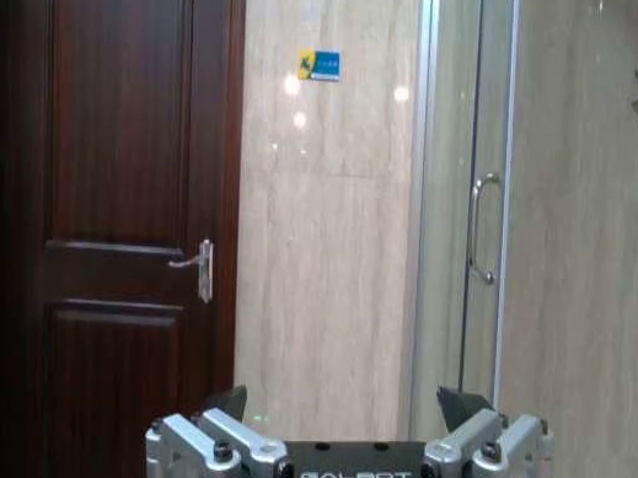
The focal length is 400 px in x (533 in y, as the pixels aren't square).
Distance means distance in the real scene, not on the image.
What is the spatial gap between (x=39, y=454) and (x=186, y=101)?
951mm

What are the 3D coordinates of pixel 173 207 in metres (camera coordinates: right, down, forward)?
(-0.447, -0.074, 1.248)

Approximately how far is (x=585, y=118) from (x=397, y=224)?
0.630m

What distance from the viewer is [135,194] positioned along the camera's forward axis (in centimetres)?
124.4

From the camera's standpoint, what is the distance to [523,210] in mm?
1177

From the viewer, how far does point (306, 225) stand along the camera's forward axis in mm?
1170

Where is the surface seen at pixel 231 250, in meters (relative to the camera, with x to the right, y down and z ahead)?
(-0.247, 0.024, 1.142)

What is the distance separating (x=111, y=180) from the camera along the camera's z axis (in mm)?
1240

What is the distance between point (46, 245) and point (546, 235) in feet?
5.020

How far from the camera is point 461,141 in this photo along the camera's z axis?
1.167m

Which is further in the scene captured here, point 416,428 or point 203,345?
point 203,345

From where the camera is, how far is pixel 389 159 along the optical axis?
1.182 m

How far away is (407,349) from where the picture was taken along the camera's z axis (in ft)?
3.793

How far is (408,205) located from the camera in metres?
1.179

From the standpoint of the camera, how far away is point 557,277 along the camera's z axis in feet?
3.987

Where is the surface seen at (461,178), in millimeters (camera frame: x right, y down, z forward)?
(410, -129, 1151)

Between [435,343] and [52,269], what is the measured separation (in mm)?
1180

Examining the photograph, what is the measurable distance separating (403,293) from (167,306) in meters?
0.728

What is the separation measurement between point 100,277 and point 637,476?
5.735 ft
